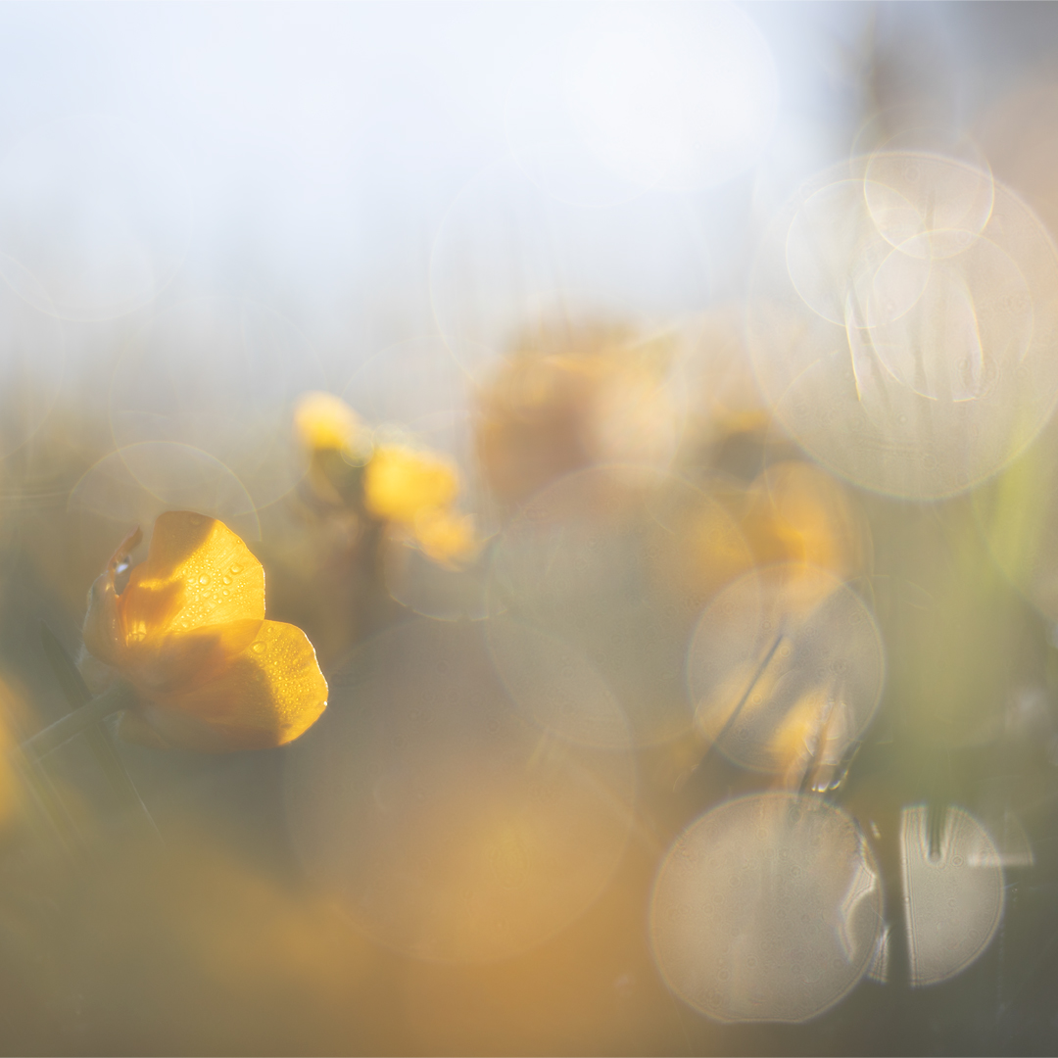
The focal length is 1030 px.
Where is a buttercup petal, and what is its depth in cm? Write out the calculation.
Location: (238, 698)
Edge pixels: (122, 738), (317, 668)
Size in pixels = √((317 - 122)² + (738 - 668)²) = 207 px
Real size ≈ 1.3 cm
Depth = focal length × real size / size in pixels = 1030 × 1.3 / 207 = 6.5 cm
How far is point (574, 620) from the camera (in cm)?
9.2
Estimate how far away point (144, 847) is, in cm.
7.1
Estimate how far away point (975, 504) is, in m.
0.078
